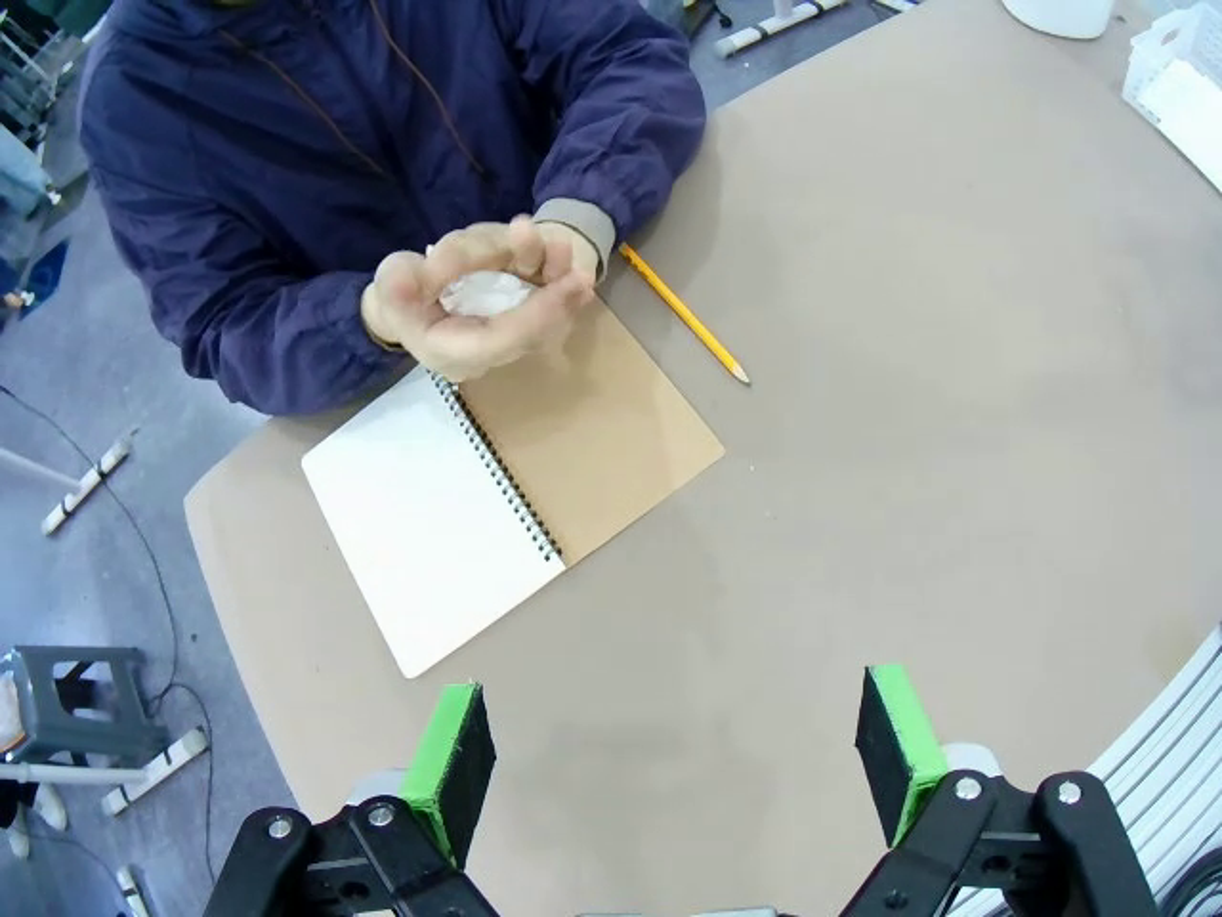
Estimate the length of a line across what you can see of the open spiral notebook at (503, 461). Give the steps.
Physical size ≈ 27.8 cm
Opposite edges: (352, 570), (648, 358)
Size in pixels = √((648 - 352)² + (570 - 358)²) = 364 px
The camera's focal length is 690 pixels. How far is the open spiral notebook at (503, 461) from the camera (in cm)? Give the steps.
Depth = focal length × physical size / size in pixels = 690 × 27.8 / 364 = 52.7 cm
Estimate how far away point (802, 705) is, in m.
0.411
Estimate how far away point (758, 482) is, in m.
0.460
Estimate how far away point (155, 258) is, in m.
0.464
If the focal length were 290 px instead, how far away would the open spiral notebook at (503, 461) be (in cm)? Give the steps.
Depth = focal length × physical size / size in pixels = 290 × 27.8 / 364 = 22.1 cm
